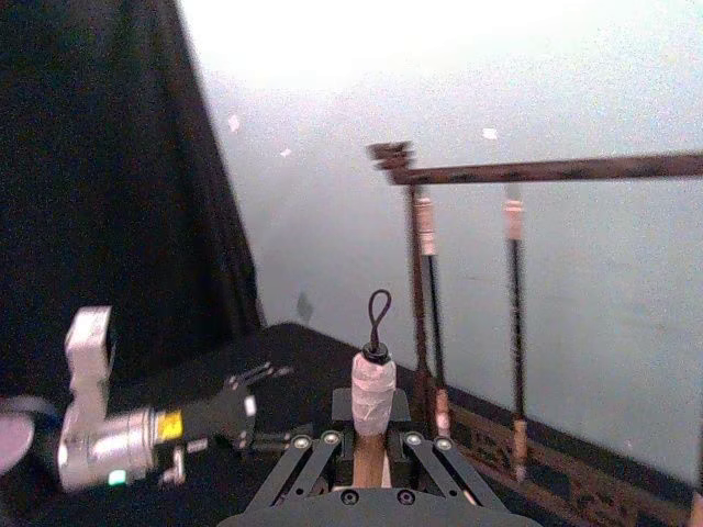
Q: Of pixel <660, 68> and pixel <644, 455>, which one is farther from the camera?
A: Looks like pixel <644, 455>.
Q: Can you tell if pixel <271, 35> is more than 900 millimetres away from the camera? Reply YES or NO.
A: NO
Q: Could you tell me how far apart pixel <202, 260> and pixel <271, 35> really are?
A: It comes to 514 millimetres.
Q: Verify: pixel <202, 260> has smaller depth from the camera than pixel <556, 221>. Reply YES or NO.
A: NO
